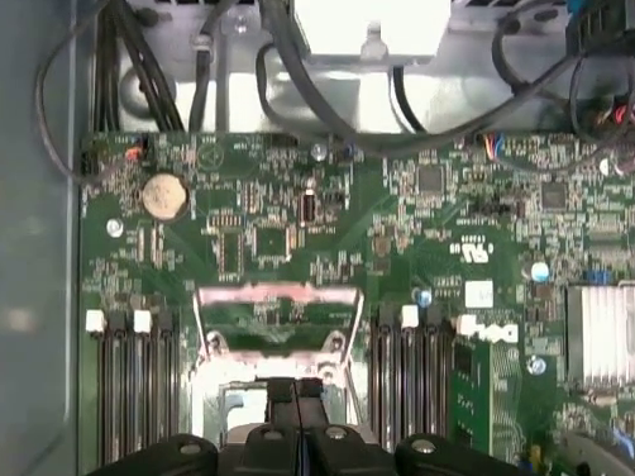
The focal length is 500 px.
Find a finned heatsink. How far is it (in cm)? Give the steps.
Pixel: (619, 325)
Edge pixels: (620, 286), (622, 382)
Apparent size = sqrt((622 - 620)^2 + (382 - 286)^2) = 96 px
Real size ≈ 4.3 cm
Depth = focal length * real size / apparent size = 500 * 4.3 / 96 = 22.4 cm
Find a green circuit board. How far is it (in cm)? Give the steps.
Pixel: (273, 253)
Edge pixels: (81, 303), (585, 303)
Apparent size = 585 - 81 = 504 px
Real size ≈ 22.8 cm
Depth = focal length * real size / apparent size = 500 * 22.8 / 504 = 22.6 cm
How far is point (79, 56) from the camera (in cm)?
23.2
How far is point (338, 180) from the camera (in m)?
0.23
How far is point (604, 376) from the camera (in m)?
0.22
